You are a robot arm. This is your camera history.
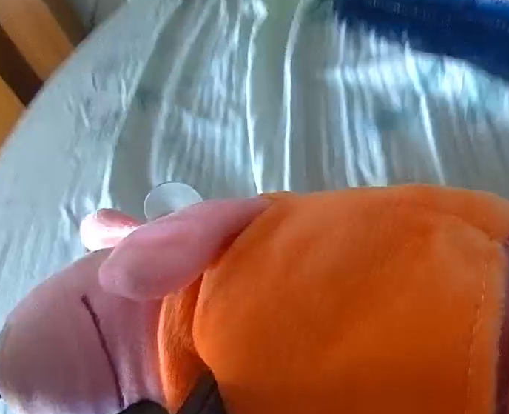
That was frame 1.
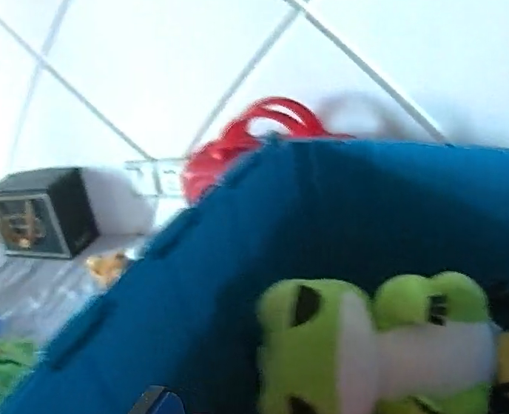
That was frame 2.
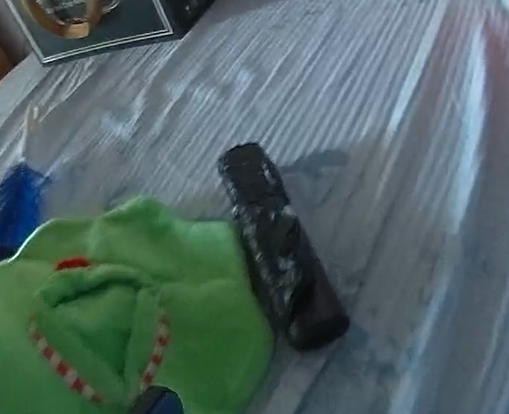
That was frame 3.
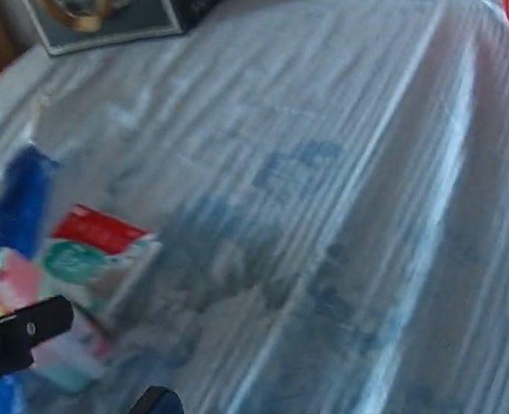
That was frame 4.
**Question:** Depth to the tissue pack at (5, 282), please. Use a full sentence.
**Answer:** From the viewpoint of this photo, the tissue pack at (5, 282) is 26.9 cm away.

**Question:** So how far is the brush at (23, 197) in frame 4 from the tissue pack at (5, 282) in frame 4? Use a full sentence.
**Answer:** The distance of the brush at (23, 197) in frame 4 from the tissue pack at (5, 282) in frame 4 is about 16.4 cm.

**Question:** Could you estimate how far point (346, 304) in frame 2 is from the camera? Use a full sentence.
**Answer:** From where the picture was taken, point (346, 304) in frame 2 is about 33.3 cm away.

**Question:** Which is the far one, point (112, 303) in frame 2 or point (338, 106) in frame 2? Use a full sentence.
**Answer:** Of the pair point (112, 303) in frame 2 and point (338, 106) in frame 2, the one farther out is point (338, 106) in frame 2.

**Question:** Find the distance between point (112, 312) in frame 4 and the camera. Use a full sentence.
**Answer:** The camera is separated from point (112, 312) in frame 4 by 31.2 cm.

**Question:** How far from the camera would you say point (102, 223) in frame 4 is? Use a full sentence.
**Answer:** In camera coordinates, point (102, 223) in frame 4 has a depth of 35.3 cm.

